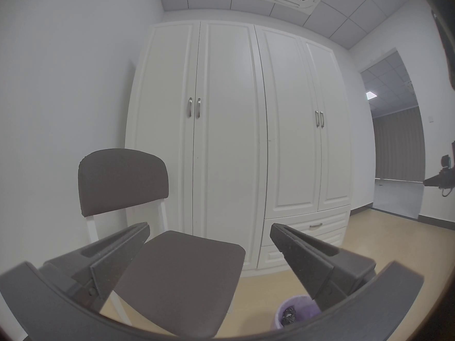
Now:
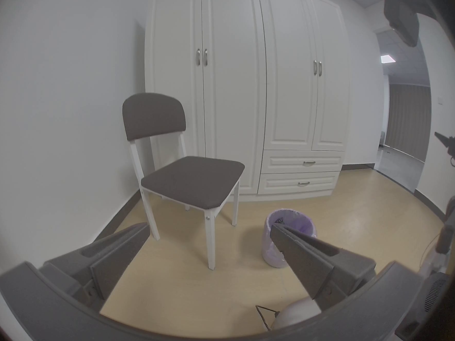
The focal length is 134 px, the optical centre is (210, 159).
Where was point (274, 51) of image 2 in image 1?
[275, 103]
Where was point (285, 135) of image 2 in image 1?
[289, 199]
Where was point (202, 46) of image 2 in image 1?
[195, 95]
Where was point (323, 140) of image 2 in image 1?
[329, 197]
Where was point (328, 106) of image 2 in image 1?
[332, 160]
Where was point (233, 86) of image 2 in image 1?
[229, 144]
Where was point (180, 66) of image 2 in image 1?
[168, 116]
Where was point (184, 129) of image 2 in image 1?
[166, 195]
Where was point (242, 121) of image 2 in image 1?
[239, 186]
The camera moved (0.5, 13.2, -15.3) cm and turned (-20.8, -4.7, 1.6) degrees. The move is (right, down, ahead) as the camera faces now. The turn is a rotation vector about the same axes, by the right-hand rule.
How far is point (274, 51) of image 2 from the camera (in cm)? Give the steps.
Same point in image 1: (275, 103)
Lens distortion: too large to triangulate
Estimated depth ≈ 65.9 cm
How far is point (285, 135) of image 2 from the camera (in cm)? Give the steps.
Same point in image 1: (289, 199)
Lens distortion: too large to triangulate
Estimated depth ≈ 84.4 cm
